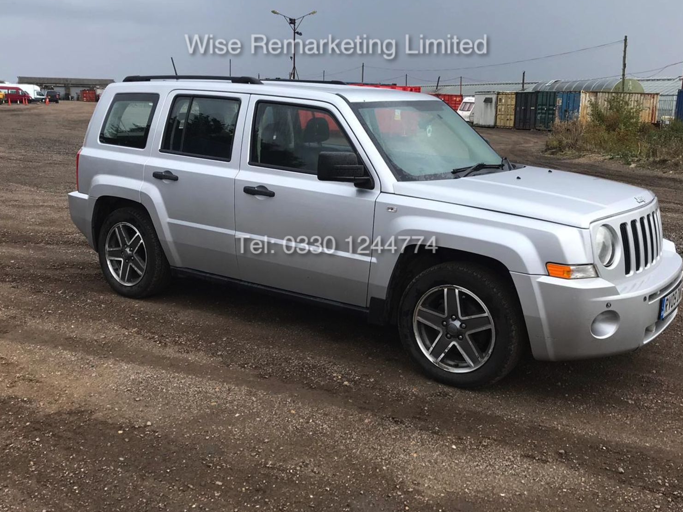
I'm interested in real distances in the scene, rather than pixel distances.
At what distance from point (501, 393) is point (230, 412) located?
170 cm

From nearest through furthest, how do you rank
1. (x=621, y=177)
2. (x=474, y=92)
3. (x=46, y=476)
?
(x=46, y=476)
(x=621, y=177)
(x=474, y=92)

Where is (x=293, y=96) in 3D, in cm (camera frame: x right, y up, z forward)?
(-35, 117, 517)

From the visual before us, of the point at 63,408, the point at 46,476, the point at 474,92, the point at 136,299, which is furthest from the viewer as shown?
the point at 474,92

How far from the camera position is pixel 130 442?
150 inches

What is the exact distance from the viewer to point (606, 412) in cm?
427

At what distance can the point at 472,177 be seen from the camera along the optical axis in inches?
191

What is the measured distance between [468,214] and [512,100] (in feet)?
148

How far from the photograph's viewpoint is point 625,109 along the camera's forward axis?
25.9 m

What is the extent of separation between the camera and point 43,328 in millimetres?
5524

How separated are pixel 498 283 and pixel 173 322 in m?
2.76

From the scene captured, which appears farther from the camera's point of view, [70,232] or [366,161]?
[70,232]

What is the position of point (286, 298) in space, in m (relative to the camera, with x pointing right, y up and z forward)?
(-0.42, -0.33, 5.34)

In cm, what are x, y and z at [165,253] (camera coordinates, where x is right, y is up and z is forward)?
(-148, 2, 591)

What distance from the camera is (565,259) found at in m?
4.00

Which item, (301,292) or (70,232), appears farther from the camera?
(70,232)

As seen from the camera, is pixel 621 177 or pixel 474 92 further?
pixel 474 92

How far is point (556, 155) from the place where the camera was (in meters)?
24.6

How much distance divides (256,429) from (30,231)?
634cm

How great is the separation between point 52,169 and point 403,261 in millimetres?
13629

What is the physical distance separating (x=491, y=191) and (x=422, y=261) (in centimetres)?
64

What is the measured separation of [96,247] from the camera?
6.40 metres

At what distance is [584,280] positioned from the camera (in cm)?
402
